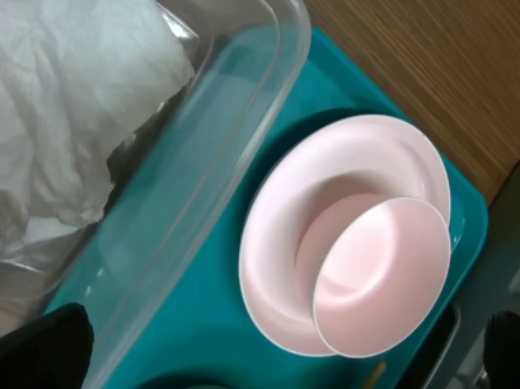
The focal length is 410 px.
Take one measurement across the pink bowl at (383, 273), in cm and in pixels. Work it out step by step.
Physical span: about 12.4 cm
Edge pixels: (333, 350), (430, 205)
Apparent span = sqrt((430 - 333)^2 + (350 - 205)^2) = 174 px
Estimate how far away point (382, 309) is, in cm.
33.1
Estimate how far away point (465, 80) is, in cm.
34.9
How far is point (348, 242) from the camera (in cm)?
32.4
